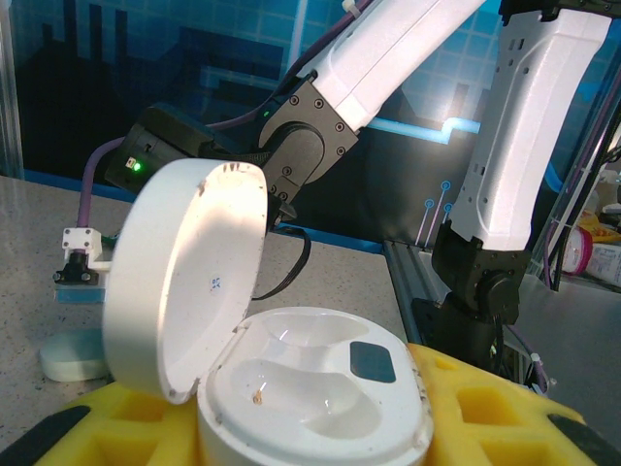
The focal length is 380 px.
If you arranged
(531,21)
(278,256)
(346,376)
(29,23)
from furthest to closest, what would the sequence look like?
(29,23)
(278,256)
(531,21)
(346,376)

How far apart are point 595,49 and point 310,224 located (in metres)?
0.501

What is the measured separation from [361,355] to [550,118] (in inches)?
12.84

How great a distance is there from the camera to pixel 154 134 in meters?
0.256

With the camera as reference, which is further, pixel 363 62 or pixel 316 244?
pixel 316 244

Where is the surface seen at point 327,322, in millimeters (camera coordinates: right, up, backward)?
(4, -21, -87)

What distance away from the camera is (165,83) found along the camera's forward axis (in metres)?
0.646

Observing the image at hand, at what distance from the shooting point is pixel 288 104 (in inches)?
10.05

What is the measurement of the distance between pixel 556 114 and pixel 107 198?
0.647 meters

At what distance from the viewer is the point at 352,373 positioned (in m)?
0.064

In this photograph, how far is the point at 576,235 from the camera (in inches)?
27.65

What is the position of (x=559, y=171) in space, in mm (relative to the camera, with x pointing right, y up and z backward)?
(424, 104, -637)

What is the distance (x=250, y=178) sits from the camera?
0.260ft

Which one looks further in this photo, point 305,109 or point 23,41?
point 23,41

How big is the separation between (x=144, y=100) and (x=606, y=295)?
900mm

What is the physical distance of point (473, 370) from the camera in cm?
7.5

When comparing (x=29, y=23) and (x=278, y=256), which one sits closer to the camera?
(x=278, y=256)

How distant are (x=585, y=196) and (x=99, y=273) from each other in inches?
26.88

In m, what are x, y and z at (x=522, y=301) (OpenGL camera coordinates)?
(0.335, -0.109, -0.593)

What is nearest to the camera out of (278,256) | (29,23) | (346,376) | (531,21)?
(346,376)

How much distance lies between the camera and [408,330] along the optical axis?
18.09 inches

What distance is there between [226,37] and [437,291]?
0.525 metres

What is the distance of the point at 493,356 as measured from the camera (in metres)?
0.402
